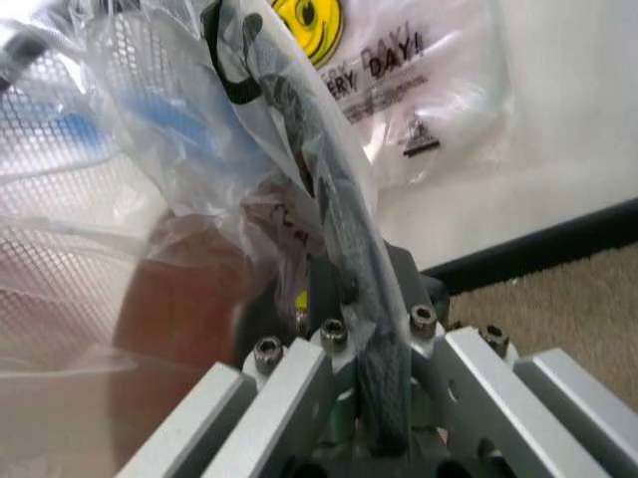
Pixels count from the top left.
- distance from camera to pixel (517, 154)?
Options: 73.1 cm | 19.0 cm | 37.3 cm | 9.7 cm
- 37.3 cm
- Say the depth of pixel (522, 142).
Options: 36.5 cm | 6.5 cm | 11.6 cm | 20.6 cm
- 36.5 cm
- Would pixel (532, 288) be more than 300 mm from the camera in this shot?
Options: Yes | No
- Yes
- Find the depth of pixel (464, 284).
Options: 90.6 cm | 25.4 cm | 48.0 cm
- 48.0 cm
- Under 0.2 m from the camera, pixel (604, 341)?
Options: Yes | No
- No
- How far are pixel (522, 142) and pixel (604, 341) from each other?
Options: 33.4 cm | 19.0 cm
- 19.0 cm
